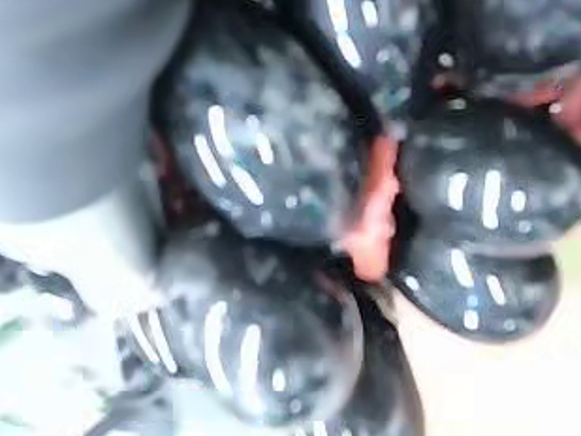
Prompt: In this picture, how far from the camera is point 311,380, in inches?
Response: The camera is 3.0 in from point 311,380.

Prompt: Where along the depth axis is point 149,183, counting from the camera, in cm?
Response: 8.0 cm.

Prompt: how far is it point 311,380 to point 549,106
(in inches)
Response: Estimated: 1.9 in.

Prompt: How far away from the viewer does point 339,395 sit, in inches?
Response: Point 339,395 sits about 3.2 in away.

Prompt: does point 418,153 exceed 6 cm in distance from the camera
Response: yes

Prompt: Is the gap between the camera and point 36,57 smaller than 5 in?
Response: yes

